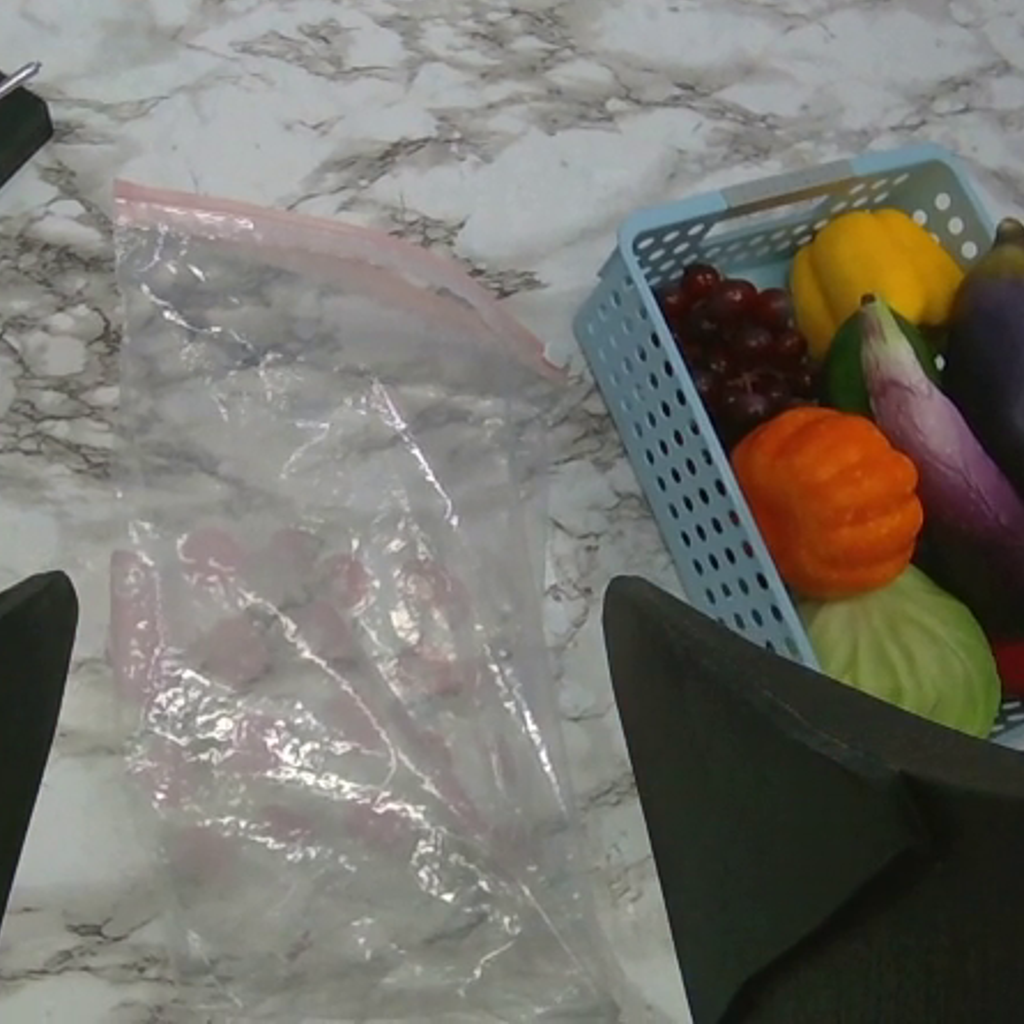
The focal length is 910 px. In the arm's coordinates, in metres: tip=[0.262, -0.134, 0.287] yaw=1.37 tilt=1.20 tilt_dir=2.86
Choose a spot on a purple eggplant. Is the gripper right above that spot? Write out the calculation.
Purple eggplant: at (992, 553)
Where the gripper would land: (244, 712)
Error right in the picture ~ 0.309 m
Error up in the picture ~ 0.060 m
Picture right, in the arm's axes = (cos(yaw), sin(yaw)) = (cos(1.37), sin(1.37)) = (0.199, 0.980)
Picture up, in the arm's axes = (-sin(yaw), cos(yaw)) = (-0.980, 0.199)
Move = error right * picture right + error up * picture up = 0.309 * (0.199, 0.980) + 0.060 * (-0.980, 0.199) = (0.003, 0.315) m
New position = tip + move = (0.262, -0.134) + (0.003, 0.315) = (0.265, 0.181) m
Distance to move = sqrt(0.003**2 + 0.315**2) = 0.315 m
Lined up (within 0.02 m)? 0.315 >= 0.02, so no
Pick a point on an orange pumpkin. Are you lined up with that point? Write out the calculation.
Orange pumpkin: at (827, 488)
Where the gripper would land: (244, 712)
Error right in the picture ~ 0.223 m
Error up in the picture ~ 0.080 m
Picture right, in the arm's axes = (cos(yaw), sin(yaw)) = (cos(1.37), sin(1.37)) = (0.199, 0.980)
Picture up, in the arm's axes = (-sin(yaw), cos(yaw)) = (-0.980, 0.199)
Move = error right * picture right + error up * picture up = 0.223 * (0.199, 0.980) + 0.080 * (-0.980, 0.199) = (-0.034, 0.234) m
New position = tip + move = (0.262, -0.134) + (-0.034, 0.234) = (0.228, 0.100) m
Distance to move = sqrt((-0.034)**2 + 0.234**2) = 0.236 m
Lined up (within 0.02 m)? 0.236 >= 0.02, so no
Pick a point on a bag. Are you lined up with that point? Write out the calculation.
Bag: at (332, 656)
Where the gripper would land: (244, 712)
Error right in the picture ~ 0.040 m
Error up in the picture ~ 0.025 m
Picture right, in the arm's axes = (cos(yaw), sin(yaw)) = (cos(1.37), sin(1.37)) = (0.199, 0.980)
Picture up, in the arm's axes = (-sin(yaw), cos(yaw)) = (-0.980, 0.199)
Move = error right * picture right + error up * picture up = 0.040 * (0.199, 0.980) + 0.025 * (-0.980, 0.199) = (-0.017, 0.044) m
New position = tip + move = (0.262, -0.134) + (-0.017, 0.044) = (0.245, -0.090) m
Distance to move = sqrt((-0.017)**2 + 0.044**2) = 0.047 m
Lined up (within 0.02 m)? 0.047 >= 0.02, so no
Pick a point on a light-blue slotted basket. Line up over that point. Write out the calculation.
Light-blue slotted basket: at (746, 228)
Where the gripper would land: (244, 712)
Error right in the picture ~ 0.243 m
Error up in the picture ~ 0.239 m
Picture right, in the arm's axes = (cos(yaw), sin(yaw)) = (cos(1.37), sin(1.37)) = (0.199, 0.980)
Picture up, in the arm's axes = (-sin(yaw), cos(yaw)) = (-0.980, 0.199)
Move = error right * picture right + error up * picture up = 0.243 * (0.199, 0.980) + 0.239 * (-0.980, 0.199) = (-0.186, 0.286) m
New position = tip + move = (0.262, -0.134) + (-0.186, 0.286) = (0.076, 0.152) m
Distance to move = sqrt((-0.186)**2 + 0.286**2) = 0.341 m
Already lined up (within 0.02 m)? 0.341 >= 0.02, so no
